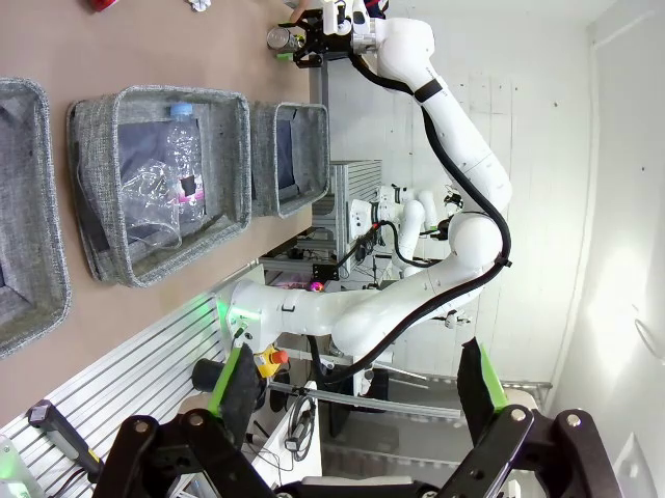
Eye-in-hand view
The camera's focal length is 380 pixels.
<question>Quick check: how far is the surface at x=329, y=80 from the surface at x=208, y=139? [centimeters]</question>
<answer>338 cm</answer>
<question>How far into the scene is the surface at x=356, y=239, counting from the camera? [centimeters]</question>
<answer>206 cm</answer>
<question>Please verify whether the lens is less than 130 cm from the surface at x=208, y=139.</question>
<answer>Yes</answer>
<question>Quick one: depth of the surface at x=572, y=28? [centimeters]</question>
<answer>263 cm</answer>
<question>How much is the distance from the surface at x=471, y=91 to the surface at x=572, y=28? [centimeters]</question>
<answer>129 cm</answer>
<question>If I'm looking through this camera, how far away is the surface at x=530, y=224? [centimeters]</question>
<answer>327 cm</answer>
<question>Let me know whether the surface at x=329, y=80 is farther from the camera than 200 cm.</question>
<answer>Yes</answer>
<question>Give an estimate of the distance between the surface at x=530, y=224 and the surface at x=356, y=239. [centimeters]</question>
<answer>212 cm</answer>
